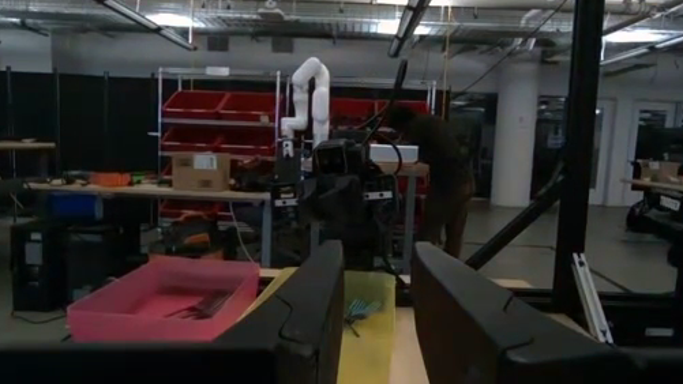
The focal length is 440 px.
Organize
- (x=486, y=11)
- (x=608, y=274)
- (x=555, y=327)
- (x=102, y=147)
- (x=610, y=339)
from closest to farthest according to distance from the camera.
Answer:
1. (x=555, y=327)
2. (x=610, y=339)
3. (x=608, y=274)
4. (x=102, y=147)
5. (x=486, y=11)

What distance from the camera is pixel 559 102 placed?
5025 mm

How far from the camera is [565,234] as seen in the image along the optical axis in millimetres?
728

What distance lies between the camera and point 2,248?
3.991 meters

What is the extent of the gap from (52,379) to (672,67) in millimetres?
6279

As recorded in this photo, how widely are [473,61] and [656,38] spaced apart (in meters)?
1.859

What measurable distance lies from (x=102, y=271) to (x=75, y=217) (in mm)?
637

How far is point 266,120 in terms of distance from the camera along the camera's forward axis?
3.405 m

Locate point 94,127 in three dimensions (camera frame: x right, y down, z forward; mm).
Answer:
(-2126, -559, 3796)

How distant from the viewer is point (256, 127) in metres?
3.490

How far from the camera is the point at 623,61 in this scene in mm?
4886

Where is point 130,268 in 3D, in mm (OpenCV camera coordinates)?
(-1352, 492, 2827)

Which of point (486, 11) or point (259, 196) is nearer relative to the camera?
point (259, 196)

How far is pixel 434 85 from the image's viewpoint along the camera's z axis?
4.670m

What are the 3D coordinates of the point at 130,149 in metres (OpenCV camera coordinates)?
(-1.817, -0.370, 3.795)

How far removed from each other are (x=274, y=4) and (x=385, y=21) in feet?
3.811

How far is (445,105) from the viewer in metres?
4.751

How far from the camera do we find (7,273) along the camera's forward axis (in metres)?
3.377

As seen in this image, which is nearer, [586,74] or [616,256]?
[586,74]

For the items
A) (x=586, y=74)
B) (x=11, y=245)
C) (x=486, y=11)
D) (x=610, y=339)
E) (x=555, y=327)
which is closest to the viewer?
(x=555, y=327)

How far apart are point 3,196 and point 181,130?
1478 millimetres

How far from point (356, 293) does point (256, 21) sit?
15.070 feet

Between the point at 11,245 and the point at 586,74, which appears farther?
the point at 11,245
